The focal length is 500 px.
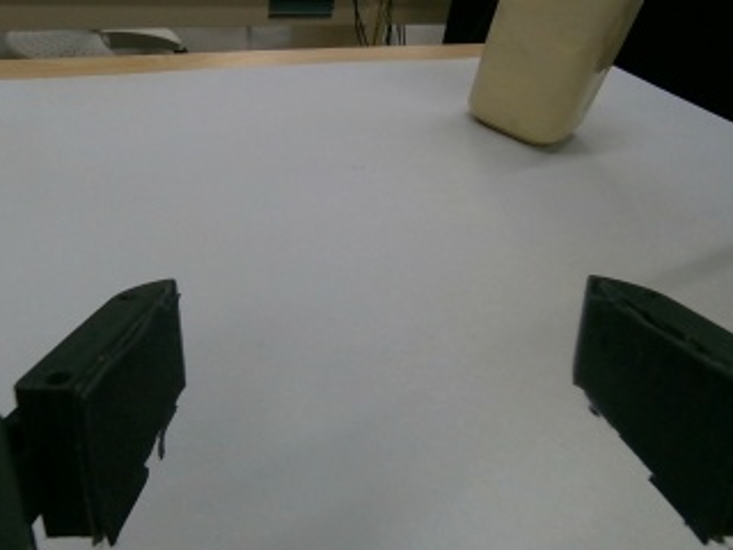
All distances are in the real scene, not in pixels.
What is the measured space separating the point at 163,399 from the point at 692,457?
82 millimetres

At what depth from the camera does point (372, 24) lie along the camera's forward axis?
5.143 feet

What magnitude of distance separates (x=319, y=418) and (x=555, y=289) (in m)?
0.151

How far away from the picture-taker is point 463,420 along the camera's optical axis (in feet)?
0.650

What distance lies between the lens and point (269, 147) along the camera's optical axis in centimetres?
33.0

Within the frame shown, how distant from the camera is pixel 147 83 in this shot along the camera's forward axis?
0.370 metres

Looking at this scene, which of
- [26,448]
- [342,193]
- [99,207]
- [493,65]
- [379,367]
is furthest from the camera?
[493,65]

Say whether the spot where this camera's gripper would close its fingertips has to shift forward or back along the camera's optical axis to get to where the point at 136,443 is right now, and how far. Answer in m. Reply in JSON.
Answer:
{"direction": "back", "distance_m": 0.040}

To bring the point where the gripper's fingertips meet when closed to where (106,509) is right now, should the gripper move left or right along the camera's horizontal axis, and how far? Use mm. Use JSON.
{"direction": "left", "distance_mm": 36}

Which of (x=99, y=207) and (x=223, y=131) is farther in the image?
(x=223, y=131)

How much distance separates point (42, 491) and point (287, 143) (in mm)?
301

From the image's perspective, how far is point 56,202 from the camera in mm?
249

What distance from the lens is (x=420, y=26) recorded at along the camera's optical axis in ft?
5.455

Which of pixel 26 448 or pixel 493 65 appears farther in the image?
pixel 493 65

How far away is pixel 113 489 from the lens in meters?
0.068

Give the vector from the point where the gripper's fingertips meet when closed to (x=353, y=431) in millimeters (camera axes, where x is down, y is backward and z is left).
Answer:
(51, -71, 5)

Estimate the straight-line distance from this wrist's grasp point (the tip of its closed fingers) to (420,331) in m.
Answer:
0.120

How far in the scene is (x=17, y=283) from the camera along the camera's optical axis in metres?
0.205

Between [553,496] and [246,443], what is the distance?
111 mm

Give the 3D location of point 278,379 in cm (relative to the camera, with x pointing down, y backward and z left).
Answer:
(4.1, -19.5, 3.5)

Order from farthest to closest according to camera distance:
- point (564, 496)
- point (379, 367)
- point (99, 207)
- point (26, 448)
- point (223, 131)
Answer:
point (223, 131), point (99, 207), point (379, 367), point (564, 496), point (26, 448)

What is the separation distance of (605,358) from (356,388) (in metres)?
0.123

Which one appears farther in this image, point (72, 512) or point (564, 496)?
point (564, 496)

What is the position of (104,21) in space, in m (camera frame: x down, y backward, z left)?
(-0.657, -1.230, 0.680)

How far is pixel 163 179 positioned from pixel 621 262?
10.68 inches

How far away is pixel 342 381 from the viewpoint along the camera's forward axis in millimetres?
201

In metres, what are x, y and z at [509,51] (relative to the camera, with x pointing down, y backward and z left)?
(-0.164, -0.373, -0.104)
